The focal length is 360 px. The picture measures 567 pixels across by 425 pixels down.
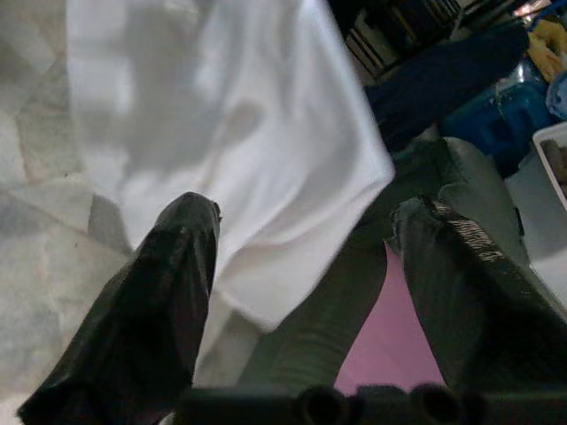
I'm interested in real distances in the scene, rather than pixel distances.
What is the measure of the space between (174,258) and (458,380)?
0.058 metres

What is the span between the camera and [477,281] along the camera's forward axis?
6.4 centimetres

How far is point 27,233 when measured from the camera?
707mm

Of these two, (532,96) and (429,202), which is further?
(532,96)

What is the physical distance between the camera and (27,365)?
2.135 ft

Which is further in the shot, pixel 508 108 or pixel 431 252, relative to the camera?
pixel 508 108

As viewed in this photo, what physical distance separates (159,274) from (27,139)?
2.923 feet

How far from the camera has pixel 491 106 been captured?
0.902m

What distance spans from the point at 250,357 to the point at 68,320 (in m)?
0.392

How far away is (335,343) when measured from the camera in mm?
595

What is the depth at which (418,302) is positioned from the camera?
8.8 centimetres

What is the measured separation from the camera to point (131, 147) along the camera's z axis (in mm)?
336

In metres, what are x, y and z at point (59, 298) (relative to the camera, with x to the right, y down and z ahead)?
(-0.438, 0.174, 0.707)

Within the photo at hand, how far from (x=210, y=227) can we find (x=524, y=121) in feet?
3.387

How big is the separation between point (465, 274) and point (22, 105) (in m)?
0.970

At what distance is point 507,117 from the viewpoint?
0.895 metres

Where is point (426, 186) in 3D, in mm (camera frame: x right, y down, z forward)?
(341, -56, 857)

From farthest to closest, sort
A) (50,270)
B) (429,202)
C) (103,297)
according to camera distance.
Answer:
(50,270)
(429,202)
(103,297)

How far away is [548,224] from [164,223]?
93.0cm

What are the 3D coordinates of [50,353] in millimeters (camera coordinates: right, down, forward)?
(-435, 268, 674)

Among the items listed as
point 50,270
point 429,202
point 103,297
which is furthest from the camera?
point 50,270

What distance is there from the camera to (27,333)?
0.663m
